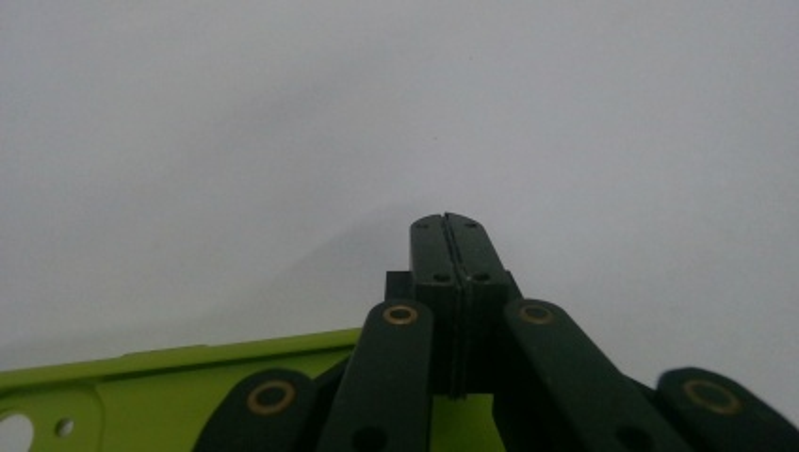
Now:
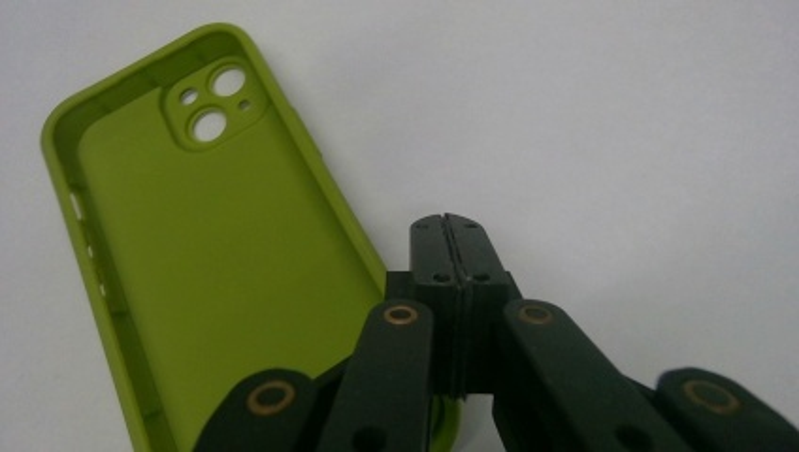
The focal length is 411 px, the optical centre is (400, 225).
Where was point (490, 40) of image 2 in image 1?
out of view
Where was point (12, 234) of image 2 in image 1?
out of view
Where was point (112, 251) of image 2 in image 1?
out of view
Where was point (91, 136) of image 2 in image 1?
out of view
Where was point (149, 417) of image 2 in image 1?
out of view
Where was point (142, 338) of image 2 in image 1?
out of view
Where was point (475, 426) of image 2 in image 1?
out of view
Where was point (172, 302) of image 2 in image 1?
out of view
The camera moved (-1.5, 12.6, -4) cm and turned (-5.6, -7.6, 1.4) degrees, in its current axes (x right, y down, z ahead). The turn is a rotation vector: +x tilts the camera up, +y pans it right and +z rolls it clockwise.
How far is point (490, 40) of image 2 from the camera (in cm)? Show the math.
Match in image 1: out of view, so can't triangulate
Depth ≈ 14.0 cm
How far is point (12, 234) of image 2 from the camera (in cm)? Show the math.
Match in image 1: out of view, so can't triangulate
Depth ≈ 13.7 cm
